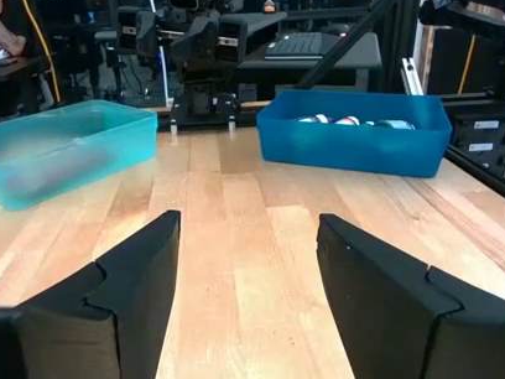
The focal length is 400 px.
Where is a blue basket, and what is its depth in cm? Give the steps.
Position in the image: (366, 149)
Edges: (257, 128), (449, 137)
Apparent size = √((449 - 257)² + (137 - 128)²) = 192 px
Physical size ≈ 24.7 cm
Depth = focal length × physical size / apparent size = 400 × 24.7 / 192 = 51.5 cm
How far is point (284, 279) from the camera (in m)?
0.361
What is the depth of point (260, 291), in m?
0.347
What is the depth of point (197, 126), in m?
0.763
